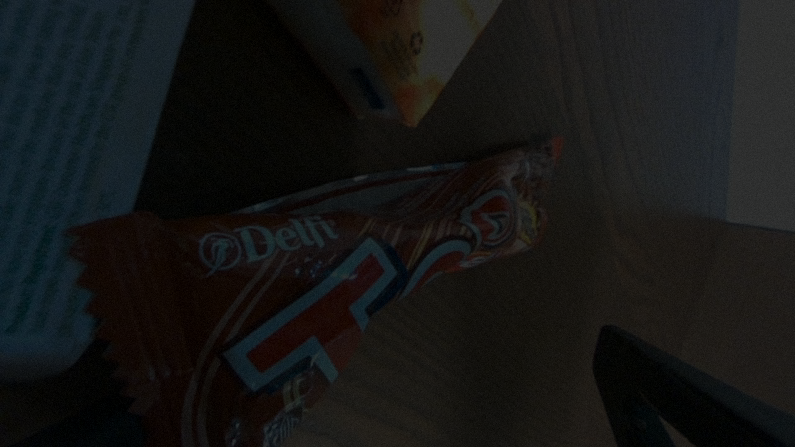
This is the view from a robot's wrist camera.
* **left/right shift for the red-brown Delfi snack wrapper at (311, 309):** 1.4 cm left
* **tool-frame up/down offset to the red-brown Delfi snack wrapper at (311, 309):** 2.7 cm up
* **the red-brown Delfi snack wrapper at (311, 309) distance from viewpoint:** 7.2 cm
